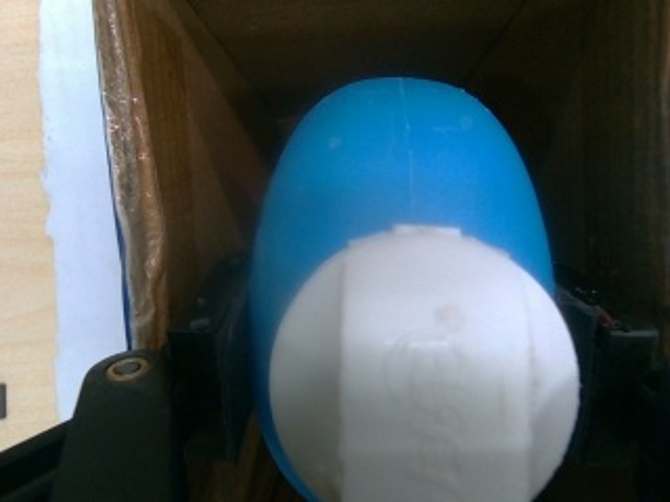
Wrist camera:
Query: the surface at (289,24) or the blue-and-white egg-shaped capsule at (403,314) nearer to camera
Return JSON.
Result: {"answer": "blue-and-white egg-shaped capsule at (403,314)"}
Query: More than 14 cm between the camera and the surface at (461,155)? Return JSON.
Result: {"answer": false}
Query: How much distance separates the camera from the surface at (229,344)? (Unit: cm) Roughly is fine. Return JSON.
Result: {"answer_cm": 7}
